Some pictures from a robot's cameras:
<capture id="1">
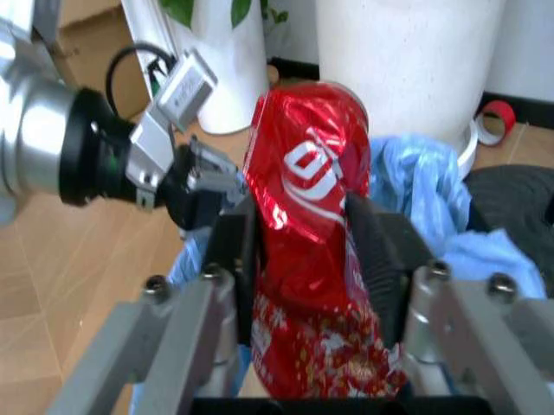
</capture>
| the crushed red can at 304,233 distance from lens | 11.5 cm. |
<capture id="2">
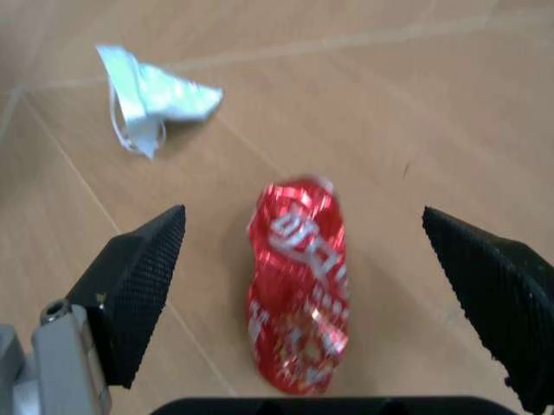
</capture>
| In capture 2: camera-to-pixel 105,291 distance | 7.4 cm. |
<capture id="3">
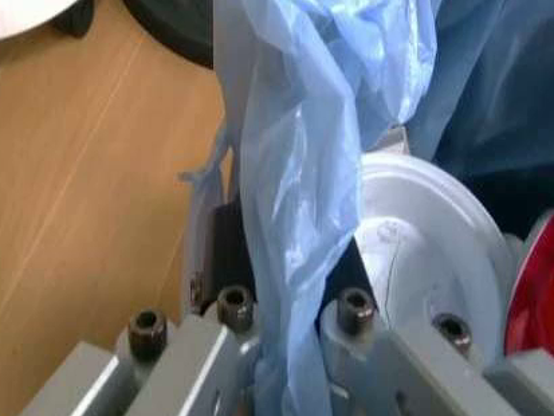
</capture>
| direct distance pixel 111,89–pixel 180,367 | 53.6 cm. |
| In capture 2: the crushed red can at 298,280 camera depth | 19.7 cm. |
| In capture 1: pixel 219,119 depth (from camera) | 118.5 cm. |
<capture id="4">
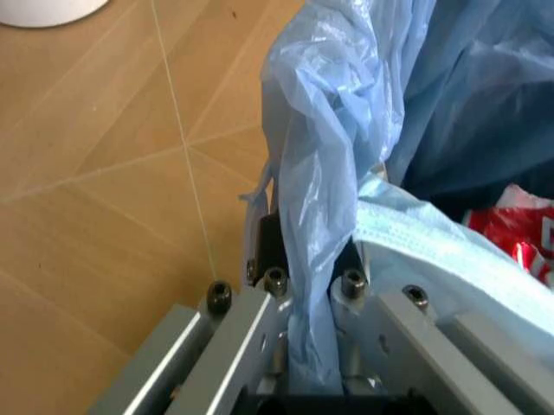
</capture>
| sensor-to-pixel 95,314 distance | 43.1 cm. |
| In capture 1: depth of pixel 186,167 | 21.6 cm. |
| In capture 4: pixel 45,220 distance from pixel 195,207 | 24.8 cm. |
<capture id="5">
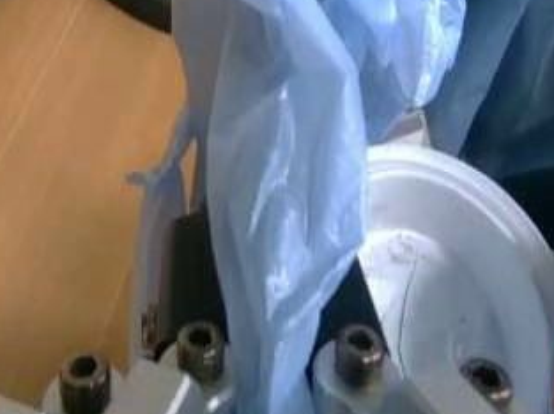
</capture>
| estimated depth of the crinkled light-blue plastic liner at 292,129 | 8.2 cm. |
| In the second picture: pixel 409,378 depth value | 21.9 cm. |
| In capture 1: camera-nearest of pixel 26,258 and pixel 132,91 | Pixel 26,258. |
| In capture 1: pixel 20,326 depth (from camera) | 77.8 cm. |
